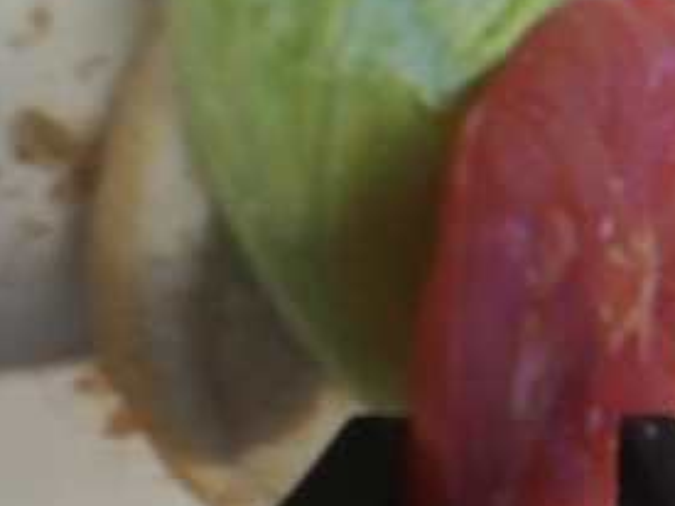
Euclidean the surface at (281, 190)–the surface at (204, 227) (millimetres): 11
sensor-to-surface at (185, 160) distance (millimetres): 119
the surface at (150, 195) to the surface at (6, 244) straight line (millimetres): 17
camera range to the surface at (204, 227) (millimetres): 122
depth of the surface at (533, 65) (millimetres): 115
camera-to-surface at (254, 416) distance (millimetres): 134
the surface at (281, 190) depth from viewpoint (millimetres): 116
